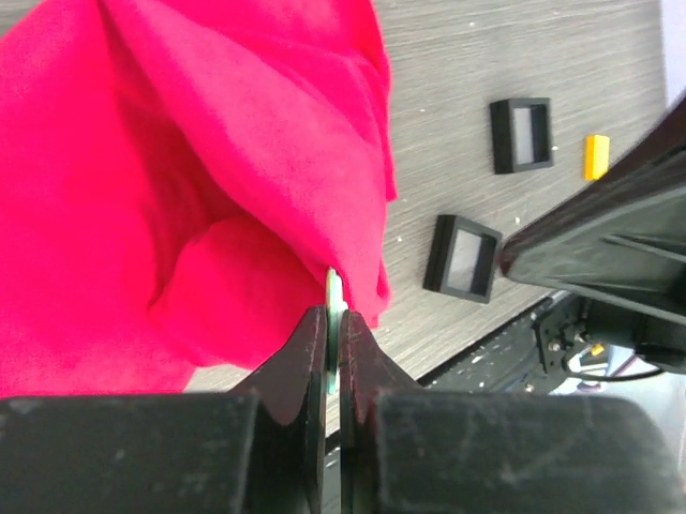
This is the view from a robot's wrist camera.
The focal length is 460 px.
I want to know how far the spot at (161, 360) is from the camera.
A) 47.9 centimetres
B) 28.0 centimetres

B

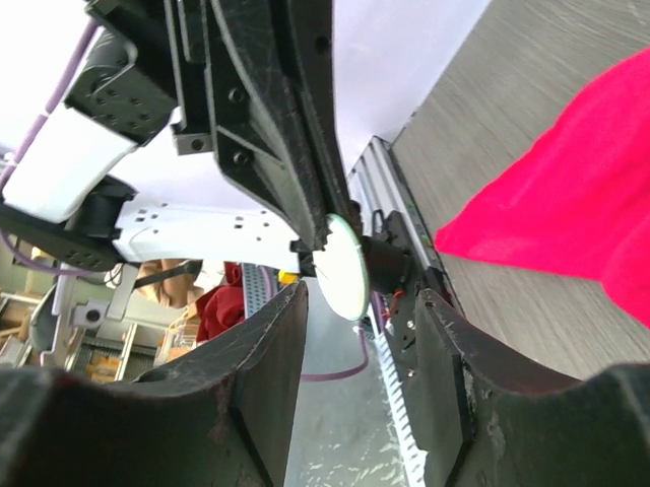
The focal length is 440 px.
I want to know how far the spot at (138, 35) is from the camera.
A) 85.3 centimetres
B) 15.9 centimetres
C) 27.8 centimetres
D) 48.7 centimetres

C

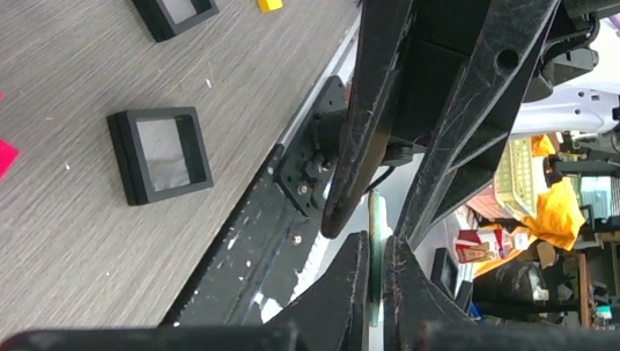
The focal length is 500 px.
I want to know how far the spot at (503, 78) is from the camera.
A) 28.9 centimetres
B) 16.9 centimetres

B

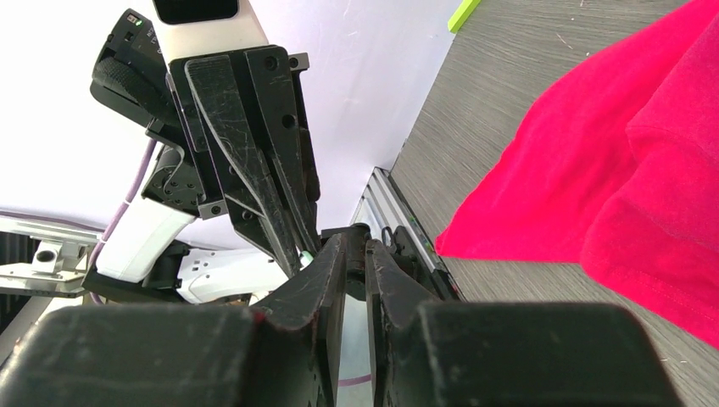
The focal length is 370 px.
I want to know how far the spot at (236, 389) is from the camera.
A) 3.4 centimetres
B) 2.0 centimetres

A

